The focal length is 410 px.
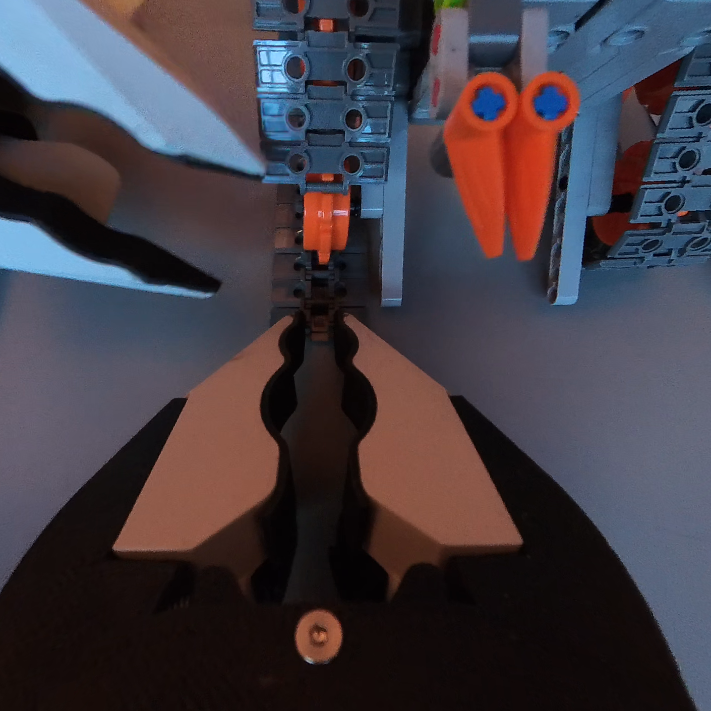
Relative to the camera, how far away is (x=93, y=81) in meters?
0.08

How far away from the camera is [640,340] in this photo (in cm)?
16.7

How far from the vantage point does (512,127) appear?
64 millimetres

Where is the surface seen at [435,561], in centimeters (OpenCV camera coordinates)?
(1.2, 3.2, 6.5)

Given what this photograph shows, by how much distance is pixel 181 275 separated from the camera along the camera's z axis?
12.2 cm

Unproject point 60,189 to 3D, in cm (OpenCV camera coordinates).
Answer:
(-9.5, -5.3, 12.2)

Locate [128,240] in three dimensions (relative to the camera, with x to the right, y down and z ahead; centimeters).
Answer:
(-6.9, -3.5, 11.8)

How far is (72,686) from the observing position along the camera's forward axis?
4.4cm

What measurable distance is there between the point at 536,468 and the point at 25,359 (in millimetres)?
173

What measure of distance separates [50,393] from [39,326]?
29 mm

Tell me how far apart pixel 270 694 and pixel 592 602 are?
45mm

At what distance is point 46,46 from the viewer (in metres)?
0.08

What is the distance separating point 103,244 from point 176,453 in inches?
2.87

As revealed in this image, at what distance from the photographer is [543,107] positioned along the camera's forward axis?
61mm

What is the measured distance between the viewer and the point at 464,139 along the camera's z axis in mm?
63

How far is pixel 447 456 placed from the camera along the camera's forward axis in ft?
0.27
